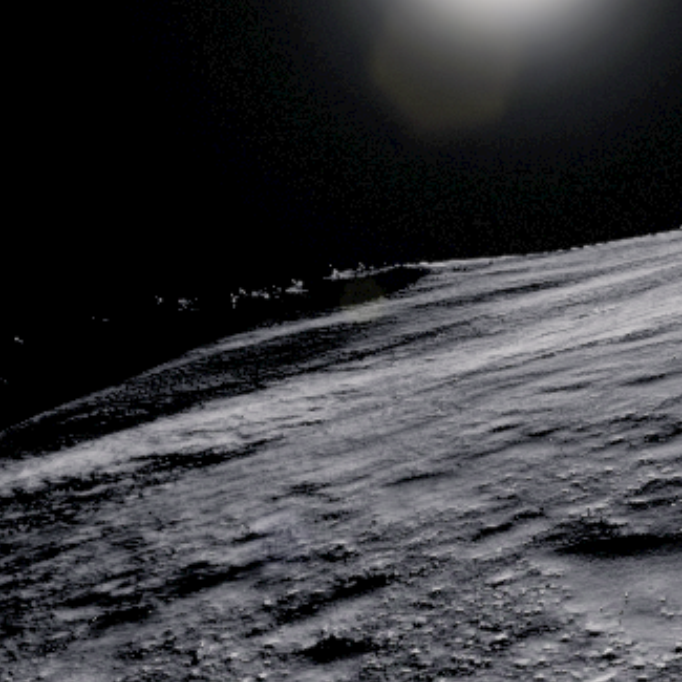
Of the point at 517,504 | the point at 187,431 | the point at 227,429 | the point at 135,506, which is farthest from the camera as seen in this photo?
the point at 187,431

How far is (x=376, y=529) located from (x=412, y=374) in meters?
17.2

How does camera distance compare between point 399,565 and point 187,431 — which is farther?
point 187,431

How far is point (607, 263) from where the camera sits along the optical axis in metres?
58.7

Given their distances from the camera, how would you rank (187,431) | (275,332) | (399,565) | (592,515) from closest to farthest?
1. (592,515)
2. (399,565)
3. (187,431)
4. (275,332)

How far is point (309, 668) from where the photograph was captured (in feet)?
16.2

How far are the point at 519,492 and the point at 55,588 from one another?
7531 millimetres

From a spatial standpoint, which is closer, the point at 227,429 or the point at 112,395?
the point at 227,429

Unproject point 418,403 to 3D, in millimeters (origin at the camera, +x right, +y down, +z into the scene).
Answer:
(1851, 1602, 16072)

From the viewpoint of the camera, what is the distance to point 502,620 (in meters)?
4.61

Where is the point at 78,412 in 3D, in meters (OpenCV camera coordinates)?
(-17.45, 4.97, 43.96)

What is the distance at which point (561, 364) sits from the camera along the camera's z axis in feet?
49.0

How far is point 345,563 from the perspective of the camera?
6.82 metres

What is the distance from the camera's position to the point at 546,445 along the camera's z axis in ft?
27.8

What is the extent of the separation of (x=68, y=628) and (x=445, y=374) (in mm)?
14636

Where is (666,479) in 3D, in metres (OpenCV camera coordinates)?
(2.96, 1.30, 6.08)

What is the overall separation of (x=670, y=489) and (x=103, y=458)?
22868mm

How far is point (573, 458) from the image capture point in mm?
7596

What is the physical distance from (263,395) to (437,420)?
19652mm

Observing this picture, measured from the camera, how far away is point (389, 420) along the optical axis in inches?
587

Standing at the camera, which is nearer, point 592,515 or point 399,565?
point 592,515

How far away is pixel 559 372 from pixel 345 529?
297 inches

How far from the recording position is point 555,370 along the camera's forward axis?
14.3 m
